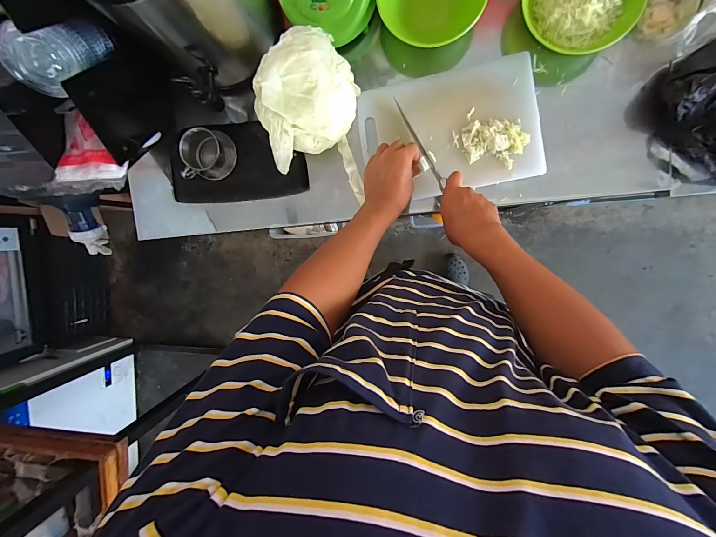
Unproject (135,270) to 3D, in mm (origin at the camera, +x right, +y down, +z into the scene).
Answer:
(-994, 7, 1450)

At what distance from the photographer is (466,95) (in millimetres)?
567

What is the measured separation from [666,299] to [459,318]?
1.405 m

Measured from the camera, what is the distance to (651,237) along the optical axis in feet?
4.006

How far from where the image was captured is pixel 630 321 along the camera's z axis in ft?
4.222

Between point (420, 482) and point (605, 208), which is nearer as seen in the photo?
point (420, 482)

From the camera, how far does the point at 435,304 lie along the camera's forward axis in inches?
15.47

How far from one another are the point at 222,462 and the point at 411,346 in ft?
0.572

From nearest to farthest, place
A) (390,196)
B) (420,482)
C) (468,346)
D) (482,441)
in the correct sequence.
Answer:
(420,482) → (482,441) → (468,346) → (390,196)

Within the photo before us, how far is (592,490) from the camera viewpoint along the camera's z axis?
0.612ft

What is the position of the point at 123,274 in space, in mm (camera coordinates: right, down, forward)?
(-1118, 30, 1546)

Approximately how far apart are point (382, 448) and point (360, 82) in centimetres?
89.7

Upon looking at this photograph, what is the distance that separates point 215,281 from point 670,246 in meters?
1.878

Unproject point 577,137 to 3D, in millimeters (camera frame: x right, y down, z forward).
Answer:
(378, -227, 559)

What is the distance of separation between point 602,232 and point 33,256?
215.8 cm

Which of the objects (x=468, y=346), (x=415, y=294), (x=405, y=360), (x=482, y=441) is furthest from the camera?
(x=415, y=294)

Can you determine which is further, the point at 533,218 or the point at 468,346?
the point at 533,218

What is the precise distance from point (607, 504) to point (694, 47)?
0.645 metres

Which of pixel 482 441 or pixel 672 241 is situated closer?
pixel 482 441

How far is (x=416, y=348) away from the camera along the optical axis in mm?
298

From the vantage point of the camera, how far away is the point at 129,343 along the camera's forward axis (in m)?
1.477

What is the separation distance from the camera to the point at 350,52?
2.007 ft

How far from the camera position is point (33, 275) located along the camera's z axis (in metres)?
1.198
